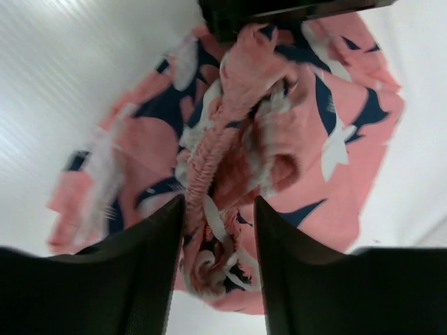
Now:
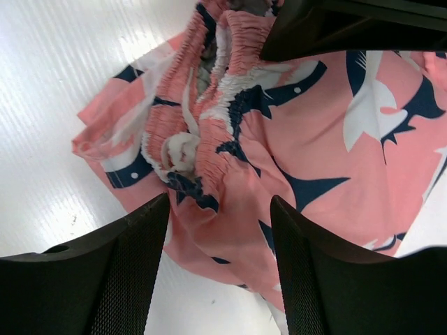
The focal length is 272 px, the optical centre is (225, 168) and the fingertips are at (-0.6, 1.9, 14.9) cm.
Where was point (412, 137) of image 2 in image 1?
[363, 142]
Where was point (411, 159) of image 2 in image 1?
[361, 159]
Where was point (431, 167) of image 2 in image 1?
[379, 157]
